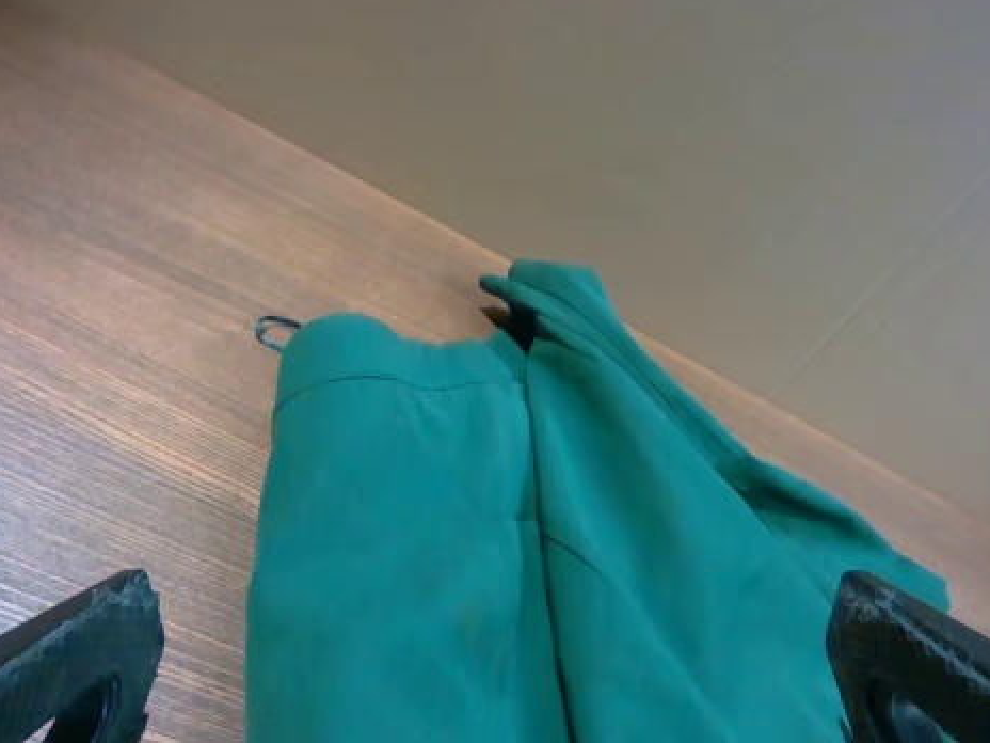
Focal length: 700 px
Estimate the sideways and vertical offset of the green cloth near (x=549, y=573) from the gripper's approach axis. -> 23 millimeters right, 151 millimeters down
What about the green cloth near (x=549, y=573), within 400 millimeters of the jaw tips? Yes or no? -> Yes
